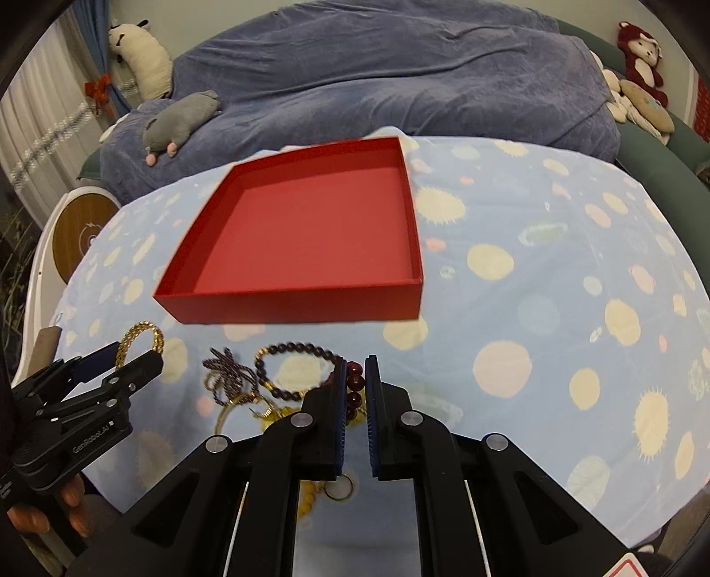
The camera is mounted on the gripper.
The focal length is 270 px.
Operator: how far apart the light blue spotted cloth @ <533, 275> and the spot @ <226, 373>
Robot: Best guess: 0.287 meters.
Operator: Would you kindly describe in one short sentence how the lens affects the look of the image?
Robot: The wide-angle lens makes the scene look curved, with dark corners around the edges.
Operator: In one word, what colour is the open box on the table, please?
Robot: Red
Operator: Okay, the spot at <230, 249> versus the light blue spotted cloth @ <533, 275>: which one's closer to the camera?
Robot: Pretty sure it's the light blue spotted cloth @ <533, 275>.
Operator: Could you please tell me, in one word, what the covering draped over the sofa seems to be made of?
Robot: Fabric
